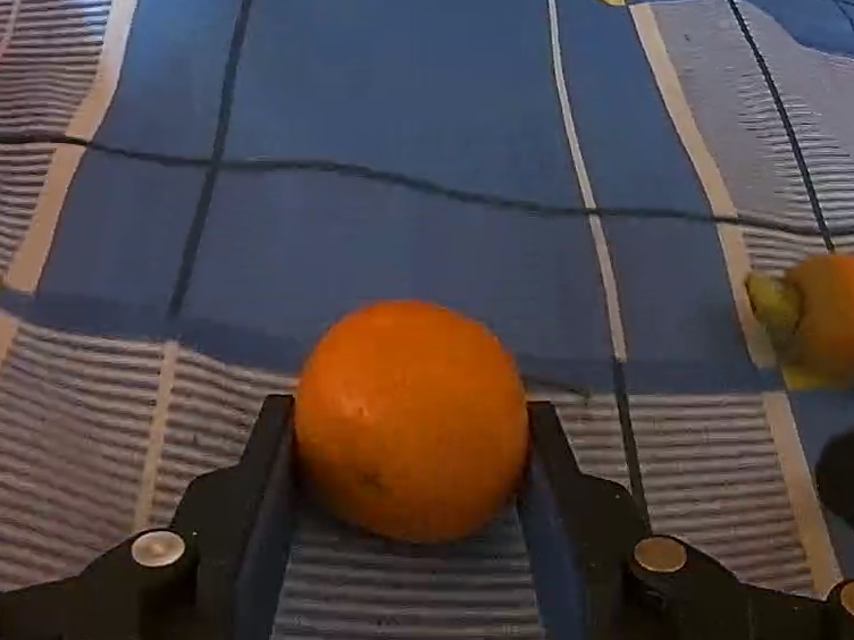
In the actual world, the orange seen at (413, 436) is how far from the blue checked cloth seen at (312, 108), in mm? 103 mm.
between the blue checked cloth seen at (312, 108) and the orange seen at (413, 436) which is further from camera The blue checked cloth.
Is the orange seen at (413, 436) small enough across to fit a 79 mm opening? Yes.
